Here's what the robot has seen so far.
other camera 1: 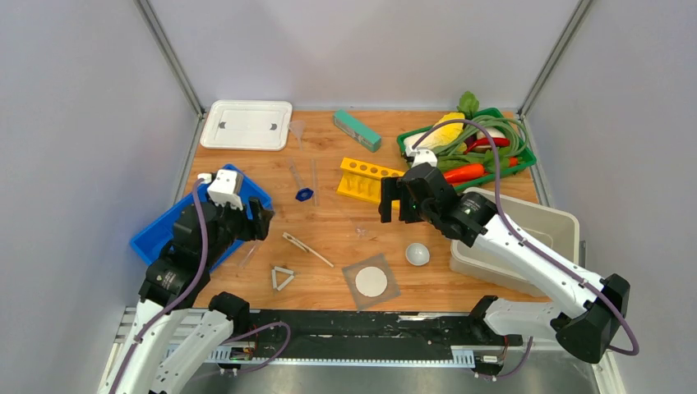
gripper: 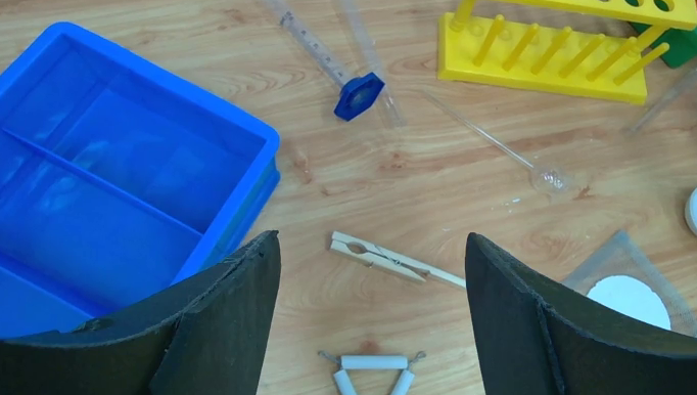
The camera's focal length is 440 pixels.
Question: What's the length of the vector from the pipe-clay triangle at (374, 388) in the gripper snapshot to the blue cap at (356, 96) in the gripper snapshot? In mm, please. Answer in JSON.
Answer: {"result_mm": 254}

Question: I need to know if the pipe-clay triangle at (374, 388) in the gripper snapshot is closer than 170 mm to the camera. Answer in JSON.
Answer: {"result": false}

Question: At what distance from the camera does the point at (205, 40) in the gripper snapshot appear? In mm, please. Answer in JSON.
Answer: {"result_mm": 447}

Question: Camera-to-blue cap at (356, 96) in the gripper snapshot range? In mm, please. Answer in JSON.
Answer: {"result_mm": 406}

